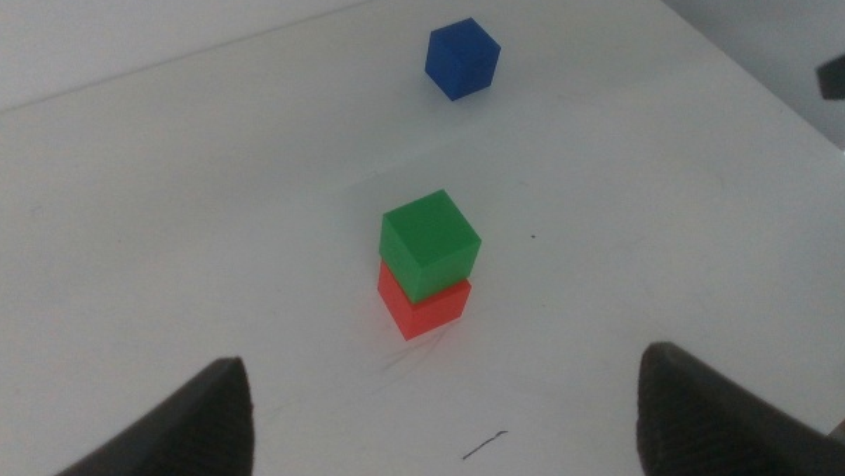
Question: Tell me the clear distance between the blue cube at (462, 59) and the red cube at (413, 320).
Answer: about 223 mm

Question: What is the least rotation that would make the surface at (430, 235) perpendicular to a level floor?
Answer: about 88 deg

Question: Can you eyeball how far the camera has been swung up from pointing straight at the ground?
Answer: about 35 deg

